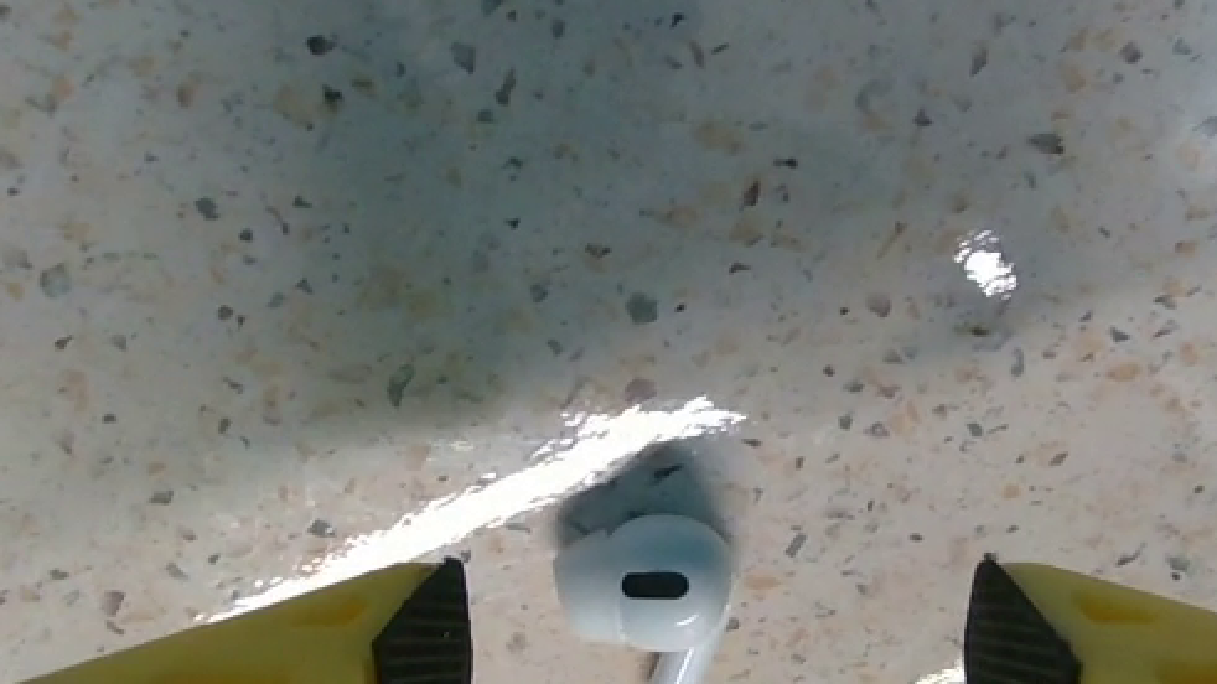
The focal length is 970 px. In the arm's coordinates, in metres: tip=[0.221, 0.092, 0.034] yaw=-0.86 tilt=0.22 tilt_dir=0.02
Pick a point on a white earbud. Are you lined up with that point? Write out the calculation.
White earbud: pixel (645, 588)
Spot straight below the gripper: (684, 475)
Gap right in the image ≈ -0.006 m
Gap up in the image ≈ -0.010 m
Image right, in the arm's axes = (cos(yaw), sin(yaw)) = (cos(-0.86), sin(-0.86)) = (0.652, -0.758)
Image up, in the arm's axes = (-sin(yaw), cos(yaw)) = (0.758, 0.652)
Move = gap right × image right + gap up × image up = -0.006 × (0.652, -0.758) + (-0.010) × (0.758, 0.652) = (-0.011, -0.002) m
Goal = tip + move = (0.221, 0.092) + (-0.011, -0.002) = (0.210, 0.090) m
Length of the move = √((-0.011)² + (-0.002)²) = 0.011 m
Lined up (within 0.02 m)? 0.011 < 0.02, so yes
